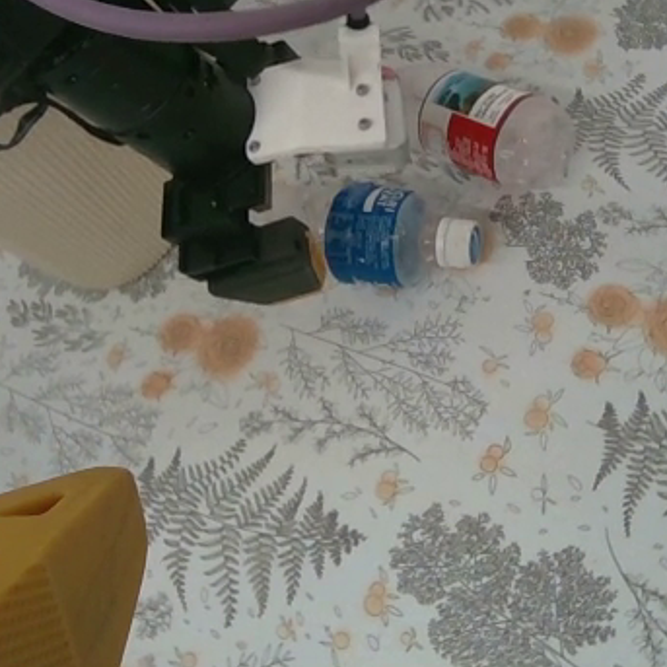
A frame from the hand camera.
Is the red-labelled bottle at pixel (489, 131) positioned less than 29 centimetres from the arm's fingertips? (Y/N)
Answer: N
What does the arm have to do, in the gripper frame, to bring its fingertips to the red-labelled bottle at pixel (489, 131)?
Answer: right by 4.6 centimetres; down by 8.4 centimetres; forward by 38.0 centimetres
